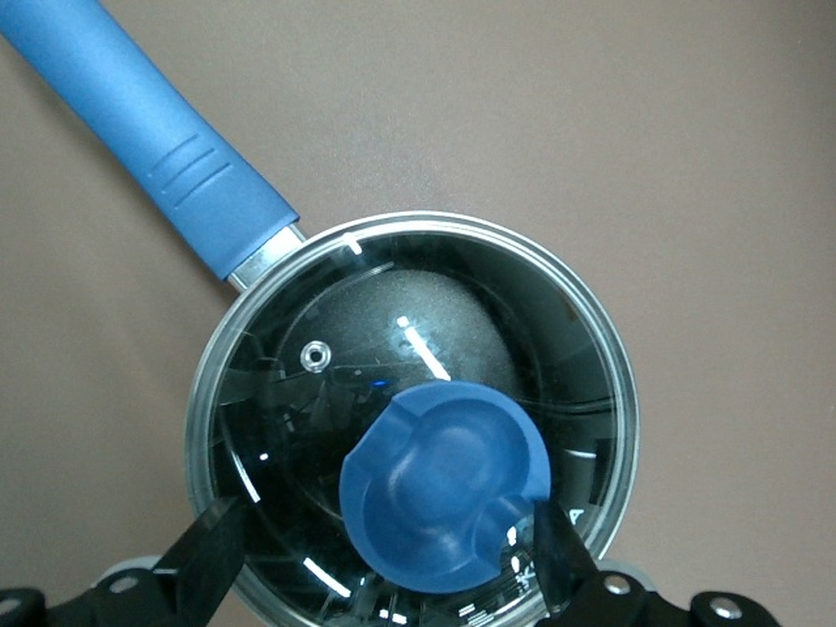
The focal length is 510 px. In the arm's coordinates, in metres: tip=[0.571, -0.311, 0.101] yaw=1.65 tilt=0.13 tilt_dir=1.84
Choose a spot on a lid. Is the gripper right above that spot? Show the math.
Lid: pixel (387, 306)
Where the gripper would land: (390, 510)
Error right in the picture ≈ 0.007 m
Error up in the picture ≈ 0.063 m
Picture right, in the arm's axes = (cos(yaw), sin(yaw)) = (cos(1.65), sin(1.65)) = (-0.079, 0.997)
Picture up, in the arm's axes = (-sin(yaw), cos(yaw)) = (-0.997, -0.079)
Move = error right × picture right + error up × picture up = 0.007 × (-0.079, 0.997) + 0.063 × (-0.997, -0.079) = (-0.063, 0.002) m
Goal = tip + move = (0.571, -0.311) + (-0.063, 0.002) = (0.508, -0.309) m
Distance to move = √((-0.063)² + 0.002²) = 0.063 m
Lined up (within 0.02 m)? 0.063 ≥ 0.02, so no
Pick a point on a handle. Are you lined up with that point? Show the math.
Handle: pixel (225, 209)
Where the gripper would land: (390, 510)
Error right in the picture ≈ -0.054 m
Error up in the picture ≈ 0.102 m
Picture right, in the arm's axes = (cos(yaw), sin(yaw)) = (cos(1.65), sin(1.65)) = (-0.079, 0.997)
Picture up, in the arm's axes = (-sin(yaw), cos(yaw)) = (-0.997, -0.079)
Move = error right × picture right + error up × picture up = -0.054 × (-0.079, 0.997) + 0.102 × (-0.997, -0.079) = (-0.097, -0.062) m
Goal = tip + move = (0.571, -0.311) + (-0.097, -0.062) = (0.474, -0.373) m
Distance to move = √((-0.097)² + (-0.062)²) = 0.115 m
Lined up (within 0.02 m)? 0.115 ≥ 0.02, so no
